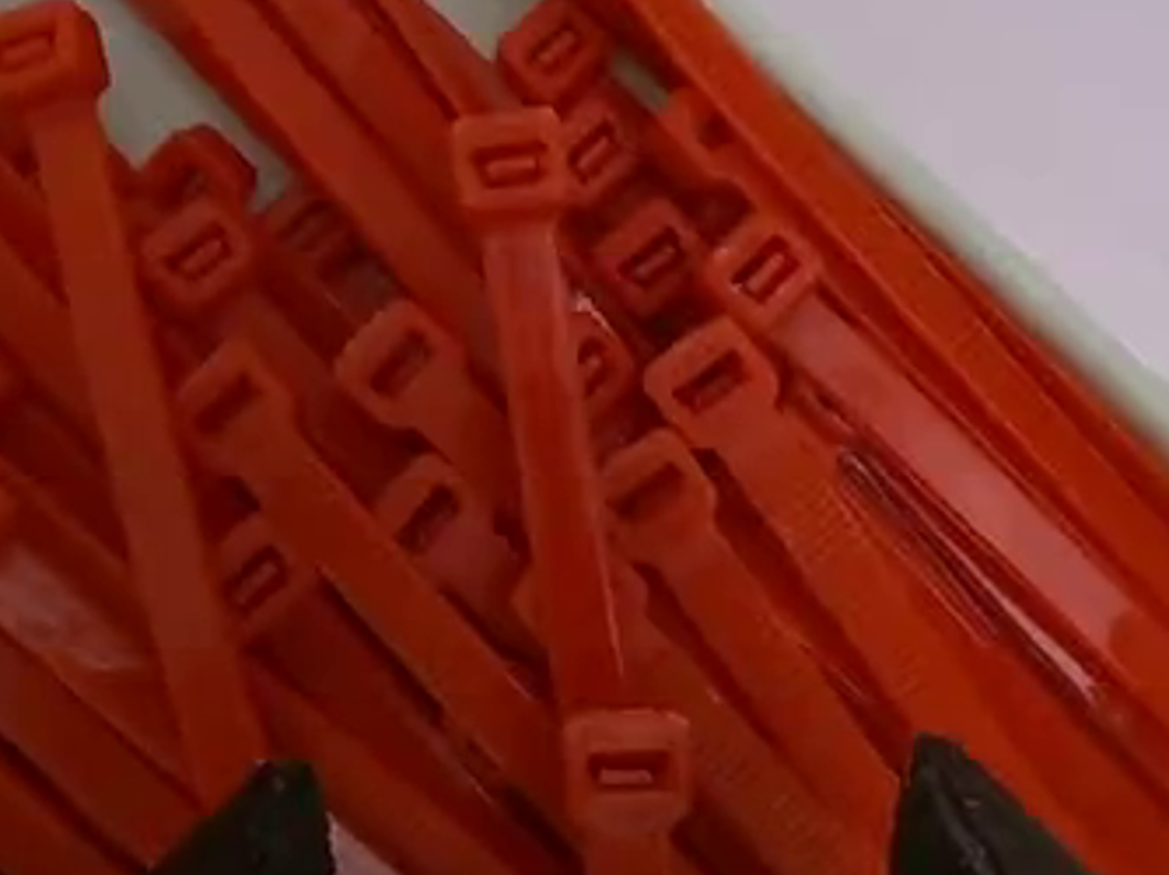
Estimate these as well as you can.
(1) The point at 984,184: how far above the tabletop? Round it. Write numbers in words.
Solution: zero inches
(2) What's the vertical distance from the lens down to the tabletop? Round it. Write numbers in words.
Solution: five inches
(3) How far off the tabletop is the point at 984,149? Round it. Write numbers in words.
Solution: zero inches
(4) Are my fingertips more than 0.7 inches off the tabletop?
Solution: yes
